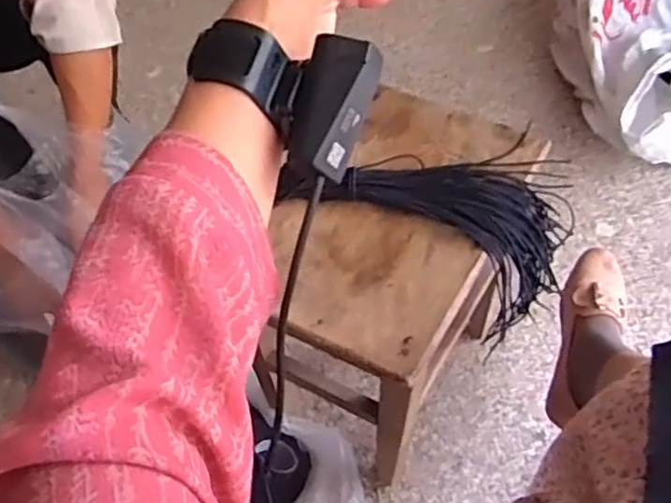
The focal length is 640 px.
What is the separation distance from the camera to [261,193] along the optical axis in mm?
337

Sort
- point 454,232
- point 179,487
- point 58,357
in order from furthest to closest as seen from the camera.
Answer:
point 454,232 → point 58,357 → point 179,487

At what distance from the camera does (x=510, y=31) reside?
4.833 feet

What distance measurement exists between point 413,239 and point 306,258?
11.0cm

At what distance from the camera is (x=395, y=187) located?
0.674m

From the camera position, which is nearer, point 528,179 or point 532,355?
point 528,179

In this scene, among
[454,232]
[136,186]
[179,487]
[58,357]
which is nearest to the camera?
[179,487]

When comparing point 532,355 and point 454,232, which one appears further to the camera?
point 532,355

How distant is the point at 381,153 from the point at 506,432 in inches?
19.48

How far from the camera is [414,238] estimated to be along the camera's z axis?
2.139ft

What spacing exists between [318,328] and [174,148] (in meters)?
0.320

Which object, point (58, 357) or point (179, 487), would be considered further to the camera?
point (58, 357)

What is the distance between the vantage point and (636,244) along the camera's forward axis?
1163mm

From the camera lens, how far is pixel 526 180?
0.687 meters

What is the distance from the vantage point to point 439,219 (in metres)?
0.654

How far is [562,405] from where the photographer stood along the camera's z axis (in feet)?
2.528

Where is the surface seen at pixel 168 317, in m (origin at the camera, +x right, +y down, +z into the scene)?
(-0.071, 0.029, 0.276)

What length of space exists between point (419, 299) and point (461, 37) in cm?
99.8

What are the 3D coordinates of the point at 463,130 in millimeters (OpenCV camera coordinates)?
(142, -130, 730)

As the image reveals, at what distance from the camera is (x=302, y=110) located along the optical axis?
0.337 meters

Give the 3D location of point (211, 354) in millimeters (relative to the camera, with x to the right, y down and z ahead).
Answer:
(-52, 44, 271)

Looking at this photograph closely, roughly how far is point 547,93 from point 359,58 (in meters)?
1.147

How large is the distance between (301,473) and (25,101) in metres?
1.064
